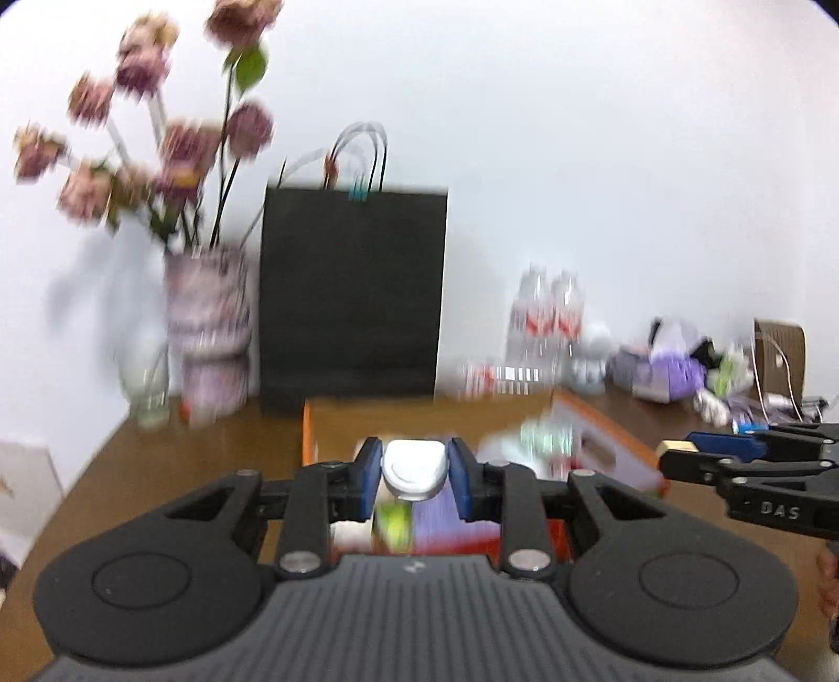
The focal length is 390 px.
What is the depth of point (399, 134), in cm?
57.7
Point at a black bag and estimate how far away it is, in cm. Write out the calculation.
Position in the image: (351, 275)
Endpoints: (260, 298), (440, 305)
Span in the image = √((440 − 260)² + (305 − 298)²) = 180 px
True span ≈ 25.1 cm
Distance from the camera = focal length × true span / span in the image = 390 × 25.1 / 180 = 54.4 cm
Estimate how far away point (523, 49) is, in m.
0.564
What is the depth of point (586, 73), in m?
0.601
